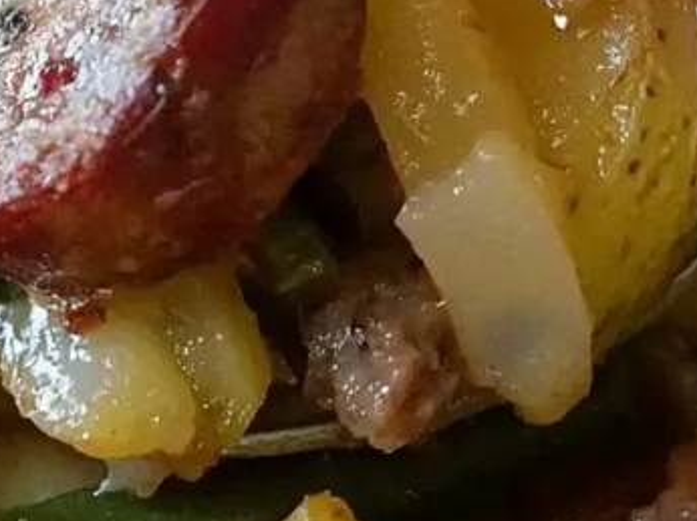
What's the camera depth reading for the spot at <297, 19>? Give it in centimetres. Digits only.
20.0
What's the z-distance of the onion slice seen at <504, 280> from the camera? Give it in centimetres. Digits only.
21.1
does the spot at <627, 463> sit closer to the lens than the sausage seen at <131, 63> does
True or false?
False.
Estimate the distance between the camera and the potato wedge seen at <613, 83>. Give it in centimetres. Digits only.
21.6
distance from the sausage seen at <131, 63> to the potato wedge seen at <613, 83>? Give it in centimetres. Digits only.
3.5
